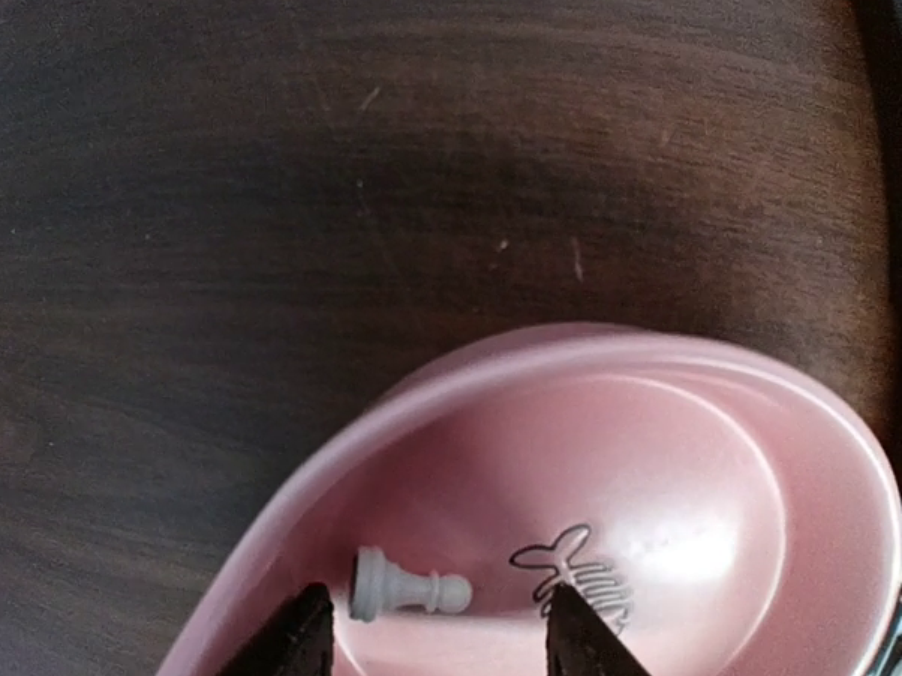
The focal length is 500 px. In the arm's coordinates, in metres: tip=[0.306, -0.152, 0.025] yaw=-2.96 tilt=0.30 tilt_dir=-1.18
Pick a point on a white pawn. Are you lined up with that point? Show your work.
White pawn: pixel (384, 588)
Spot straight below the gripper: (443, 590)
Offset right in the picture ≈ -0.011 m
Offset up in the picture ≈ 0.004 m
Picture right, in the arm's axes = (cos(yaw), sin(yaw)) = (cos(-2.96), sin(-2.96)) = (-0.984, -0.181)
Picture up, in the arm's axes = (-sin(yaw), cos(yaw)) = (0.181, -0.984)
Move = offset right × picture right + offset up × picture up = -0.011 × (-0.984, -0.181) + 0.004 × (0.181, -0.984) = (0.012, -0.002) m
Target = tip + move = (0.306, -0.152) + (0.012, -0.002) = (0.318, -0.154) m
Distance to move = √(0.012² + (-0.002)²) = 0.012 m
Lined up (within 0.02 m)? 0.012 < 0.02, so yes
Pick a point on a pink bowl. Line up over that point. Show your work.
Pink bowl: pixel (713, 498)
Spot straight below the gripper: (443, 590)
Offset right in the picture ≈ 0.060 m
Offset up in the picture ≈ 0.020 m
Picture right, in the arm's axes = (cos(yaw), sin(yaw)) = (cos(-2.96), sin(-2.96)) = (-0.984, -0.181)
Picture up, in the arm's axes = (-sin(yaw), cos(yaw)) = (0.181, -0.984)
Move = offset right × picture right + offset up × picture up = 0.060 × (-0.984, -0.181) + 0.020 × (0.181, -0.984) = (-0.055, -0.031) m
Target = tip + move = (0.306, -0.152) + (-0.055, -0.031) = (0.251, -0.183) m
Distance to move = √((-0.055)² + (-0.031)²) = 0.063 m
Lined up before moving (within 0.02 m)? 0.063 ≥ 0.02, so no
